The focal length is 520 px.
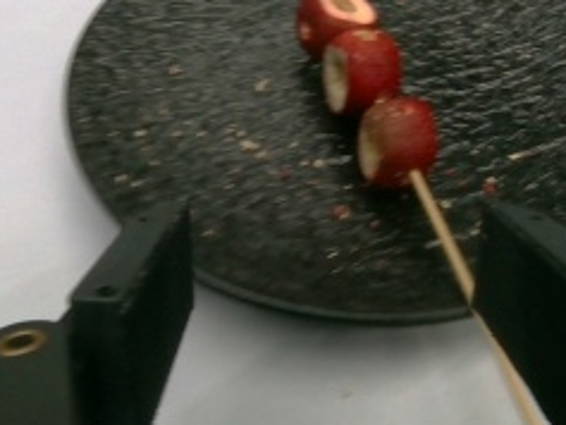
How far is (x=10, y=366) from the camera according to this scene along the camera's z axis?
0.062m

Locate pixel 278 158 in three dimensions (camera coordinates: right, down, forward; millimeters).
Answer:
(-2, -19, 182)

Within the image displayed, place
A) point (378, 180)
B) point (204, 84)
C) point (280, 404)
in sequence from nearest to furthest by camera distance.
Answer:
point (280, 404) → point (378, 180) → point (204, 84)

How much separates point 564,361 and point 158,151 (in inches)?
5.36

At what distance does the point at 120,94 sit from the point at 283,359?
10.9cm

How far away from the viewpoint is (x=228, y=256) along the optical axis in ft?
0.489

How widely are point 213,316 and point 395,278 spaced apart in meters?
0.056

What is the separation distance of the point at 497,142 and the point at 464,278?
6.5cm

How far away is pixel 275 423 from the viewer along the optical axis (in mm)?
143

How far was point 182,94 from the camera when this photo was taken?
0.639 feet

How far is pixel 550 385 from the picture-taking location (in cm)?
8.0

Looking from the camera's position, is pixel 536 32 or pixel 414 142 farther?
pixel 536 32

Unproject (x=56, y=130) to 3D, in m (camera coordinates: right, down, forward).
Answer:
(-0.088, -0.032, 0.201)

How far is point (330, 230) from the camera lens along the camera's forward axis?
0.163 metres

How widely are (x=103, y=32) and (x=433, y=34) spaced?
135 millimetres

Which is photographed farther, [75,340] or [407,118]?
[407,118]

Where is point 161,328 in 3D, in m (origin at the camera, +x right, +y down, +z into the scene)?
(-0.019, 0.018, 0.082)

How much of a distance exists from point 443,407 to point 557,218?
6.8 cm

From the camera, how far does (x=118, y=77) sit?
0.190m

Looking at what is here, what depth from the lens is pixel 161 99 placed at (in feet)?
0.625

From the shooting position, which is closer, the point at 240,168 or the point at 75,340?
the point at 75,340

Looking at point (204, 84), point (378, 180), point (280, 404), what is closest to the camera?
point (280, 404)

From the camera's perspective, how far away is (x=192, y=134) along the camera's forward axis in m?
0.184
